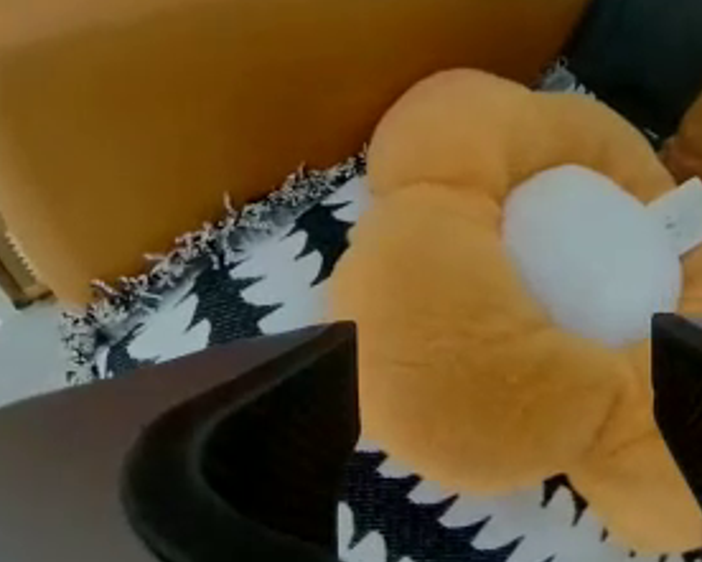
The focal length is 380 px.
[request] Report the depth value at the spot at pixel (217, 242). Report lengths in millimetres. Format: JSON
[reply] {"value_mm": 233}
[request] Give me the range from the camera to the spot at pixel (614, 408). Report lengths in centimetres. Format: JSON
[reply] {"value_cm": 14.1}
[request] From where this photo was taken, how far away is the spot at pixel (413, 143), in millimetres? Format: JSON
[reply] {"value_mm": 214}
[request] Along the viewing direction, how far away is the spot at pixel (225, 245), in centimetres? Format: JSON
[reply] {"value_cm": 23.4}
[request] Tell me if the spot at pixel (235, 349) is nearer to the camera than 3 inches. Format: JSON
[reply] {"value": false}
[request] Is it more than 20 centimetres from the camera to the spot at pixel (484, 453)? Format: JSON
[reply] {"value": false}
